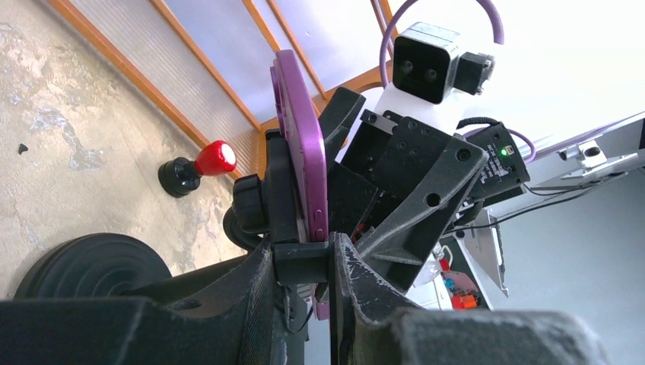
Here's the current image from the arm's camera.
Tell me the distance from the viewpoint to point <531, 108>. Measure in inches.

28.1 inches

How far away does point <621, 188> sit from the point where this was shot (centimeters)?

292.6 centimeters

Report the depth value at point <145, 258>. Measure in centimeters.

27.1 centimeters

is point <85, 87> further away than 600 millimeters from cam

no

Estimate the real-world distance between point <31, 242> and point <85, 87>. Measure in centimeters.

15.7 centimeters

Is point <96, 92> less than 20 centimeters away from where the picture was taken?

no

